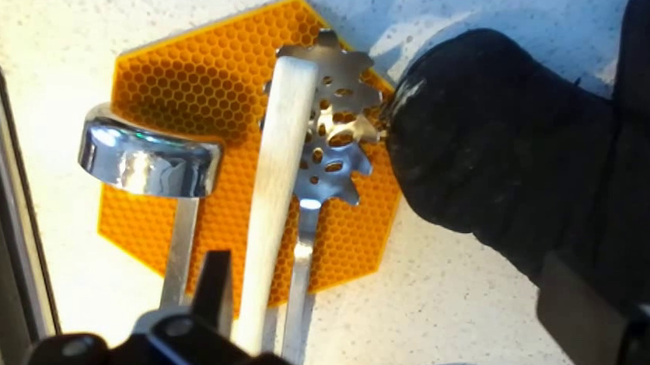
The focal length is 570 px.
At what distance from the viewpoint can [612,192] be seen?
325 mm

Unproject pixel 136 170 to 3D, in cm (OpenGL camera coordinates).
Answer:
(-7.9, 0.5, -23.3)

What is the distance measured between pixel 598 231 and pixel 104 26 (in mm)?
281

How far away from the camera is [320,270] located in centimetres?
34.2

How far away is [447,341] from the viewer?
1.272 feet

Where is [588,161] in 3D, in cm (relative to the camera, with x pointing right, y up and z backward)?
(13.7, 1.0, -31.4)

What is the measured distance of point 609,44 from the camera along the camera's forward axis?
33.4cm

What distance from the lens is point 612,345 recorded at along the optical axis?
131mm

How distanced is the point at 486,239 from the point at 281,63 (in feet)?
0.485

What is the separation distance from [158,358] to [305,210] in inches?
7.71

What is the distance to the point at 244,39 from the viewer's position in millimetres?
288

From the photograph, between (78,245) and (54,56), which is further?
(78,245)

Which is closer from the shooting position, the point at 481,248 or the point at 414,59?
the point at 414,59

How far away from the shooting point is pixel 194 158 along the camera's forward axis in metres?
0.242

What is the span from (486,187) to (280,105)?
11.5 centimetres

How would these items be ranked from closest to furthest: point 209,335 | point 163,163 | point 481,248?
point 209,335
point 163,163
point 481,248

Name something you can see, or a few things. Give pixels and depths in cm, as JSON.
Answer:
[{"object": "orange honeycomb mat", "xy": [201, 93], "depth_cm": 29.2}, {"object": "ladle", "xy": [151, 161], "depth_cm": 23.4}]

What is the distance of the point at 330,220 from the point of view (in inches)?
13.06
